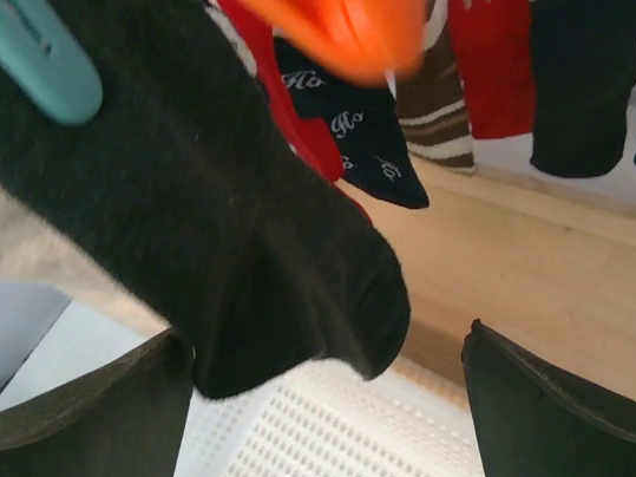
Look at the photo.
Keeping the gripper fixed, to line up with it the red sock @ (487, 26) would have to be pushed in this view to the left.
Relative to the red sock, the teal clip in camera depth is closer.
The horizontal direction the red sock must move in the image to reach the teal clip is left.
